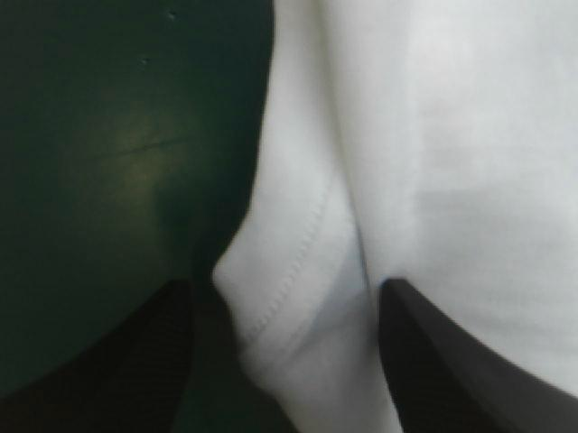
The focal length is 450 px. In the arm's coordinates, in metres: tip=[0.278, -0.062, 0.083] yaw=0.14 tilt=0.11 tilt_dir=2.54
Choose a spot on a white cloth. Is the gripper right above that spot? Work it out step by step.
White cloth: pixel (420, 121)
Going straight down, the gripper lands at: (291, 311)
Gap right in the image ≈ 0.032 m
Gap up in the image ≈ 0.050 m
Image right, in the arm's axes = (cos(yaw), sin(yaw)) = (cos(0.14), sin(0.14)) = (0.990, 0.140)
Image up, in the arm's axes = (-sin(yaw), cos(yaw)) = (-0.140, 0.990)
Move = gap right × image right + gap up × image up = 0.032 × (0.990, 0.140) + 0.050 × (-0.140, 0.990) = (0.025, 0.054) m
New position = tip + move = (0.278, -0.062) + (0.025, 0.054) = (0.303, -0.008) m
Length of the move = √(0.025² + 0.054²) = 0.060 m
Lined up (within 0.02 m)? 0.060 ≥ 0.02, so no
